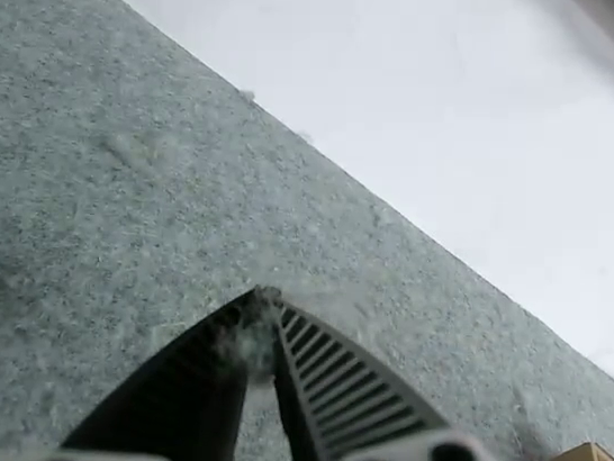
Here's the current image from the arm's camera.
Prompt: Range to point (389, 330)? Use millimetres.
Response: 358 millimetres

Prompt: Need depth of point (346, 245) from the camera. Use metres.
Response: 0.394 metres

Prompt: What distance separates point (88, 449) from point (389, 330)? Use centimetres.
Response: 29.8 centimetres

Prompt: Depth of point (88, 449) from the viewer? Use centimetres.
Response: 7.7 centimetres

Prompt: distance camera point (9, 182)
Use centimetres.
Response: 23.2 centimetres

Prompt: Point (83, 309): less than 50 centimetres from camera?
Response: yes

